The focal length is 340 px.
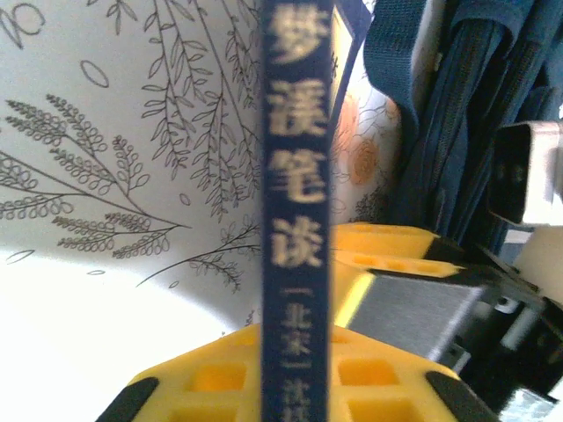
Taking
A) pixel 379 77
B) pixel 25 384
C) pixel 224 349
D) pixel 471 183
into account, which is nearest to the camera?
pixel 224 349

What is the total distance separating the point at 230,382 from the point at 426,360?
0.038m

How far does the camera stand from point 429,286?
0.385 ft

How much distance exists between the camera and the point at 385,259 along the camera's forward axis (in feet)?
0.452

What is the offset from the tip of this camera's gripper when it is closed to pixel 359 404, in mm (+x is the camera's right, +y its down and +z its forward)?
(11, -1, -36)

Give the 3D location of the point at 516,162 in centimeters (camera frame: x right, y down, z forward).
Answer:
(9.8, -2.1, 14.4)

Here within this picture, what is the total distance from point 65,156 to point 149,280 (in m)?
0.051

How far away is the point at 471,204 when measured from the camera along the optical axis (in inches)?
8.02

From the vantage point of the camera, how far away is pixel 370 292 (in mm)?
121

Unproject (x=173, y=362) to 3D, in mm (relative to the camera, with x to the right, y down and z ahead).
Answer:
(-23, 31, 71)

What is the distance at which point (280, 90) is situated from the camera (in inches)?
1.86

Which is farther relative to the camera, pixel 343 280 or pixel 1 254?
pixel 343 280

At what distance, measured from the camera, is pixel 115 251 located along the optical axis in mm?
108

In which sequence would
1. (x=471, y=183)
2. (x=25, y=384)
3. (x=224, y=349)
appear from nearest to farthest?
(x=224, y=349) → (x=25, y=384) → (x=471, y=183)

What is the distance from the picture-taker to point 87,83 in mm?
88

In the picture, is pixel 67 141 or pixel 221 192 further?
pixel 221 192

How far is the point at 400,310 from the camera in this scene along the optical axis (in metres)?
0.121

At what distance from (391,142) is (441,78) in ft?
0.145

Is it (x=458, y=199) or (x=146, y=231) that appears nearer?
(x=146, y=231)

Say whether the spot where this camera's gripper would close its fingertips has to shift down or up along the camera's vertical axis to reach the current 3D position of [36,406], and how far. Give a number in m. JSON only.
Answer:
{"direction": "down", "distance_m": 0.026}

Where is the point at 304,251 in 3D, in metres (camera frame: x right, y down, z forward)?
(0.003, 0.006, 0.050)

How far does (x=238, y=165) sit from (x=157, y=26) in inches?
2.12

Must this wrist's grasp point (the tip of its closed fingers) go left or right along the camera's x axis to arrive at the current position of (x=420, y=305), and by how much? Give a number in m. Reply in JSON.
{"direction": "right", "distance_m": 0.046}

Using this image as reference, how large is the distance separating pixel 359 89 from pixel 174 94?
10.1cm

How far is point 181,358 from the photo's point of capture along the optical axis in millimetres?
72

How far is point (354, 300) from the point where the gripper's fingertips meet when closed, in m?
0.038

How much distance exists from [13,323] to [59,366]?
0.074ft
